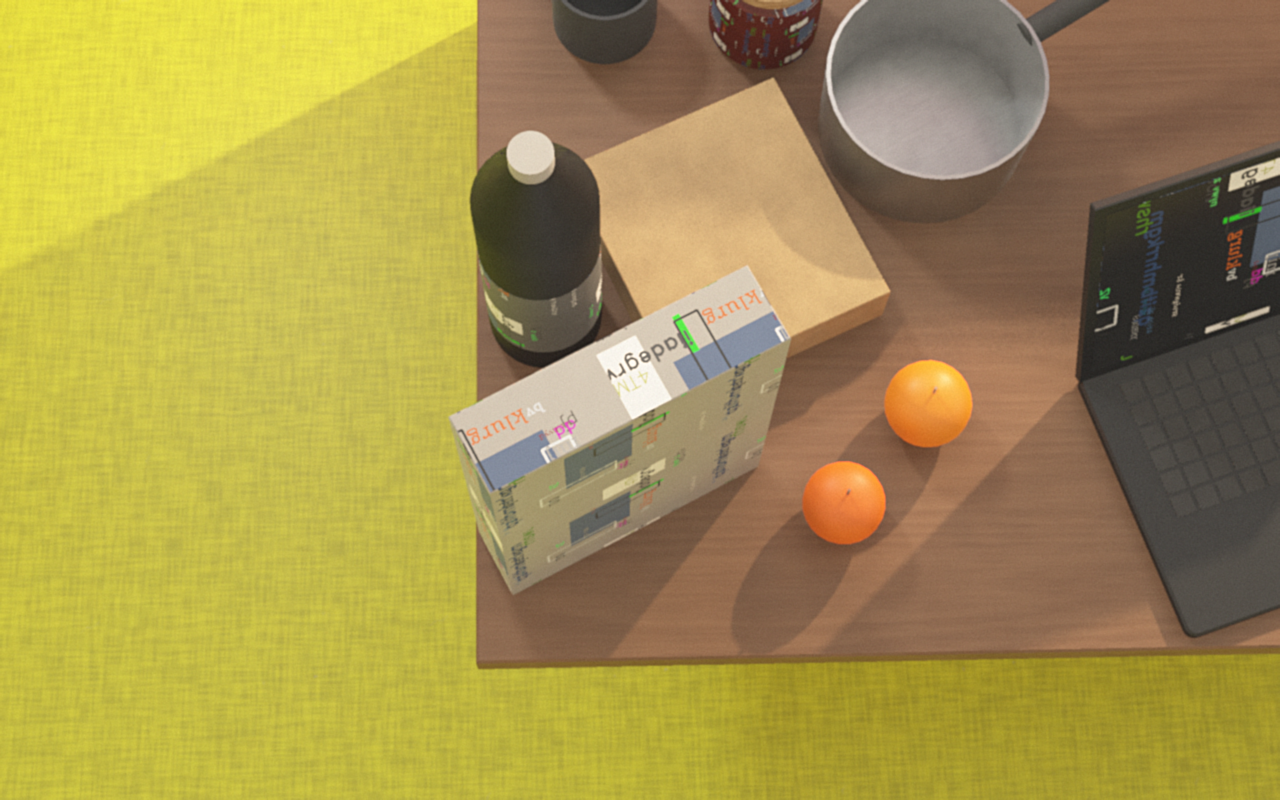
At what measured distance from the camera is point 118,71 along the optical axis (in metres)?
2.36

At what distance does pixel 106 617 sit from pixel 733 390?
1.08 meters

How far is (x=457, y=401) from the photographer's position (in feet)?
7.39

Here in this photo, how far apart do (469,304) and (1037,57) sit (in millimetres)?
870

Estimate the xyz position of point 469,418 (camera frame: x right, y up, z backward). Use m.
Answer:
(-0.105, -0.011, -1.269)

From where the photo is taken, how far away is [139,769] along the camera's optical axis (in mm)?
2132

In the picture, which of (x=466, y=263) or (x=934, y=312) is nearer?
(x=934, y=312)

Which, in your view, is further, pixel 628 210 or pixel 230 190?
pixel 230 190

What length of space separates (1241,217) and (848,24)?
13.07 inches

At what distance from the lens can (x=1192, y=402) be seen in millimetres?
1584

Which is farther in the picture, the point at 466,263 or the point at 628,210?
the point at 466,263

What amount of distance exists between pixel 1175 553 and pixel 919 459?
0.20 metres

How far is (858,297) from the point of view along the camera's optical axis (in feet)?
5.13

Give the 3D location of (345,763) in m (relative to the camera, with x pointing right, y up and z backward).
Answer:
(-0.305, -0.376, -2.137)

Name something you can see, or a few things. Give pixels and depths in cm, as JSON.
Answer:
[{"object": "pot", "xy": [935, 101], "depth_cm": 166.6}]

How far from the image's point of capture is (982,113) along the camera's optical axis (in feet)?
5.46

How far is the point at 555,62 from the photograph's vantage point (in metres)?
1.68

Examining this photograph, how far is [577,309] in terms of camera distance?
1.50 metres
